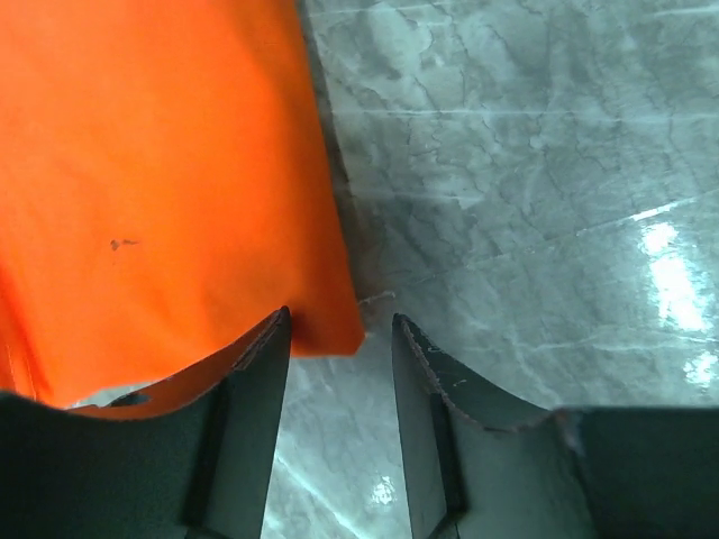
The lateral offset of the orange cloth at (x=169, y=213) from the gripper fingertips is 6.9 cm to the left.
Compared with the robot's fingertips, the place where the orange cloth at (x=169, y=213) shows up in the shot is higher.
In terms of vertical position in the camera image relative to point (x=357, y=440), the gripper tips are further up.
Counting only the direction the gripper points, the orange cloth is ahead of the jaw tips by 4.5 cm.
